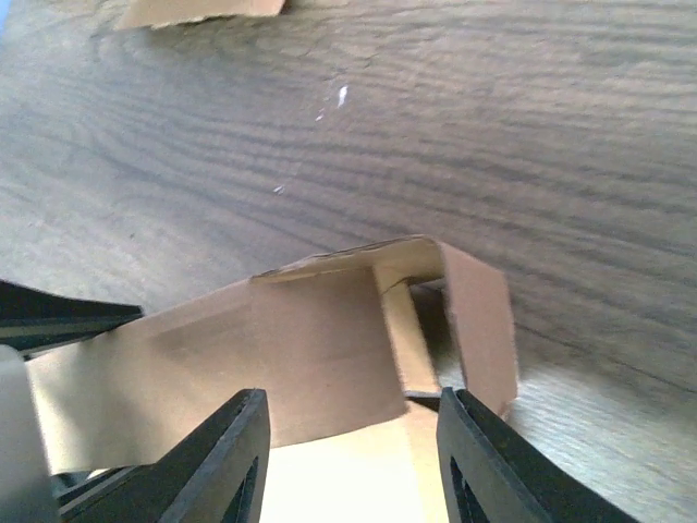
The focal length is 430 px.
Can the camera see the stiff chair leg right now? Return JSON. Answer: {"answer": false}
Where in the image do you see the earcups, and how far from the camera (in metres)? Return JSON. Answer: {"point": null, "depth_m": null}
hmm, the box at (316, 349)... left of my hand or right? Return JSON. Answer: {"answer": "left"}
